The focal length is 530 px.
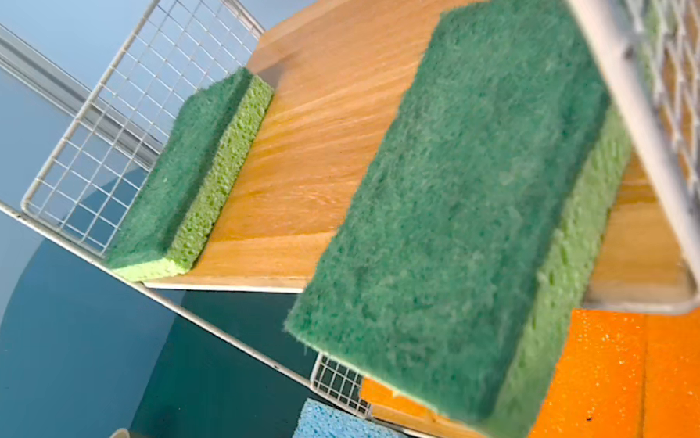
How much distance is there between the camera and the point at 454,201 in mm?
134

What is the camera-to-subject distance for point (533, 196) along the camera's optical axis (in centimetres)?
11.8

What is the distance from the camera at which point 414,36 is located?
24.1cm

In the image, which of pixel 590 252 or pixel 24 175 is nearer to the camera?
pixel 590 252

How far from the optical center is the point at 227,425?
58.9 cm

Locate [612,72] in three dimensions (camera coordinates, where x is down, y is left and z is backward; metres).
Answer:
(-0.017, -0.033, -0.066)

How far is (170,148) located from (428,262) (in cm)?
24.4

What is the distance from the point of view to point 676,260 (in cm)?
10.8

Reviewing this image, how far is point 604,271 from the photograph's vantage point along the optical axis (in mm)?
117

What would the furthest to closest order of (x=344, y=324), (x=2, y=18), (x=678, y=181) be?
(x=2, y=18) → (x=344, y=324) → (x=678, y=181)

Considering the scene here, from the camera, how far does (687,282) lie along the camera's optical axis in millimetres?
106

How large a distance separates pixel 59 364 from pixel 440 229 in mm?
763

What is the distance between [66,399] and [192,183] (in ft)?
2.013

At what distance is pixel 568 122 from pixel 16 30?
810mm

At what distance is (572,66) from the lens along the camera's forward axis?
0.130 m

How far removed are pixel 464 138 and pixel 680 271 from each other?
60 millimetres

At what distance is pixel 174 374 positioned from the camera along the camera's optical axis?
2.382 ft

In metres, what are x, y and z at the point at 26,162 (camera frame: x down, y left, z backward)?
(-0.074, 0.453, -0.740)

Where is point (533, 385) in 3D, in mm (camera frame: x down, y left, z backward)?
(32, -38, -107)

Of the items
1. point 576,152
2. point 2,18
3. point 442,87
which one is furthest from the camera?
point 2,18

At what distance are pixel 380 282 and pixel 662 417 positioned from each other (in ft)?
0.794

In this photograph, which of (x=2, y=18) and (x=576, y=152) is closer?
(x=576, y=152)

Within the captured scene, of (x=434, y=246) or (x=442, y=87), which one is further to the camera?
(x=442, y=87)
